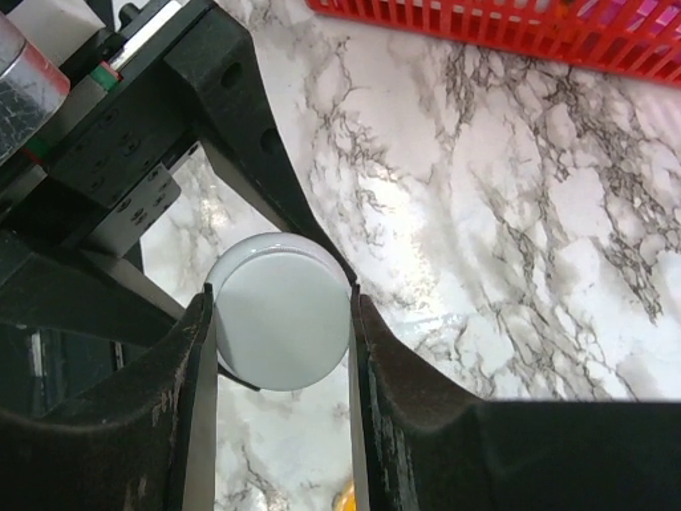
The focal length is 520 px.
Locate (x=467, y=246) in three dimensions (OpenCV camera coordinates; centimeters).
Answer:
(9.9, -0.8, 41.4)

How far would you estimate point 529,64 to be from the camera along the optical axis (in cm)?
44.5

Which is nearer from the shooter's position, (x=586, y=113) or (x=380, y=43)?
(x=586, y=113)

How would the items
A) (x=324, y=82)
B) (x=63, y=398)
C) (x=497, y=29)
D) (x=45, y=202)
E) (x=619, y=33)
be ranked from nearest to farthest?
1. (x=63, y=398)
2. (x=45, y=202)
3. (x=619, y=33)
4. (x=497, y=29)
5. (x=324, y=82)

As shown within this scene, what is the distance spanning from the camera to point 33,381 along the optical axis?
0.419 meters

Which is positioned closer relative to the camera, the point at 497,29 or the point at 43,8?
the point at 43,8

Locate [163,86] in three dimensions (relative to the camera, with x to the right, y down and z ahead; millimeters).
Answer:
(-48, -46, 137)

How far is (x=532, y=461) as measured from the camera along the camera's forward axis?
41 mm

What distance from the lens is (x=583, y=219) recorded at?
1.348 ft

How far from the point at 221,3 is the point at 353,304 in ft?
1.479

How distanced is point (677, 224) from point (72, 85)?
16.76 inches

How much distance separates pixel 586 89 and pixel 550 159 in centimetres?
7.1

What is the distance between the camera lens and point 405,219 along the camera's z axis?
0.424 metres

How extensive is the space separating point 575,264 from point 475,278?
0.245 feet

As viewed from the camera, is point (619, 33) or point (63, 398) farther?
point (619, 33)

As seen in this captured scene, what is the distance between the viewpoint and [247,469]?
39.1cm

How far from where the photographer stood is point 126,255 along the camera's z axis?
440 millimetres

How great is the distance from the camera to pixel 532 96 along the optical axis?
43.8cm

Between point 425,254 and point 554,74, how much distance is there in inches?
7.49

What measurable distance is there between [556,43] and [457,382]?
0.401 m

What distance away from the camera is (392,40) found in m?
0.463

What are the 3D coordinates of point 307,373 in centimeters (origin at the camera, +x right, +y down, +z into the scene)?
(-0.9, 3.2, 14.4)

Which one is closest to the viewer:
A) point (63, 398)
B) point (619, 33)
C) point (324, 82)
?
point (63, 398)
